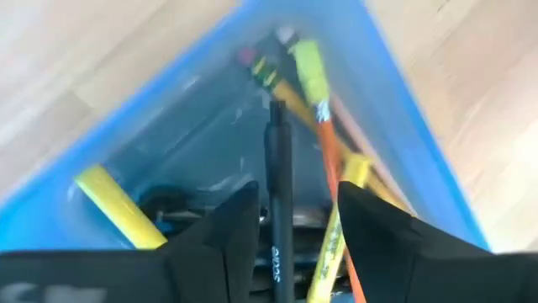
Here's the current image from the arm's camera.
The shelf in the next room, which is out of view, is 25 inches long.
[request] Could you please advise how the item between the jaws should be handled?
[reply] Grip it gently but firmly, then lift slowly
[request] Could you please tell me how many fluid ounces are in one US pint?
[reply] 16 US fluid ounces
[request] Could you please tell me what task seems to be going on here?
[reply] Picking up a black pen-like item from a bin
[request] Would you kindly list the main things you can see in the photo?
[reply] Blue bin, black pen-like item, yellow sticks, orange stick with green end, pencil, gripper
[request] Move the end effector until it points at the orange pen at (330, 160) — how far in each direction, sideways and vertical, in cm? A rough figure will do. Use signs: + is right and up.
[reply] (+2, +1)
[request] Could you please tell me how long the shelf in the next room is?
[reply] The shelf in the next room is 25 inches long.
